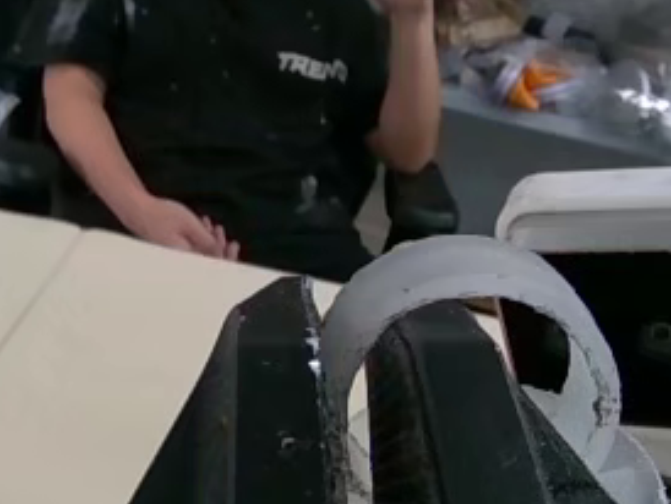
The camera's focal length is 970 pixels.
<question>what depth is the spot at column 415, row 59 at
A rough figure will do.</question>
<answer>roughly 1.25 m</answer>
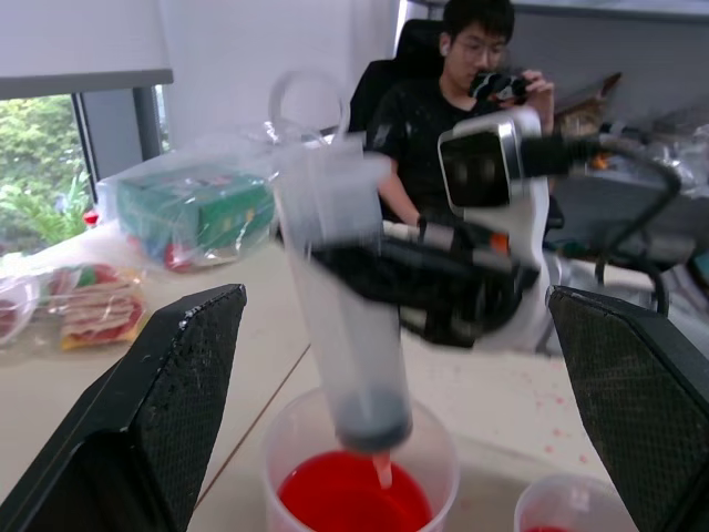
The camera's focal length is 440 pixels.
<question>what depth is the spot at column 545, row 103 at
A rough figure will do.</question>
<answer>roughly 1.07 m</answer>
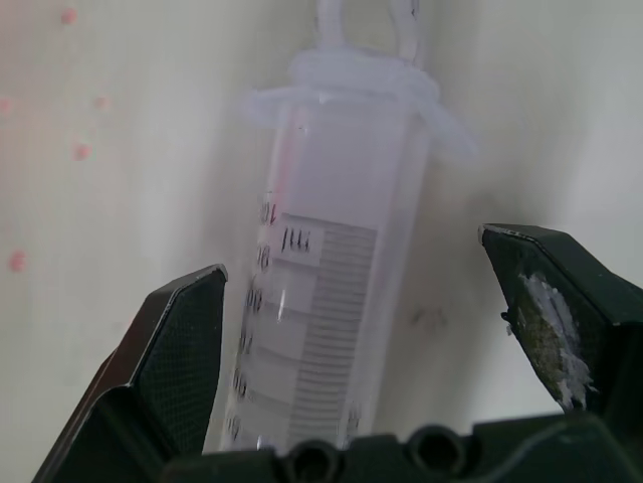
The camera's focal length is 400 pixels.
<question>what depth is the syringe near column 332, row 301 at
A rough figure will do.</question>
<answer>roughly 0.09 m</answer>
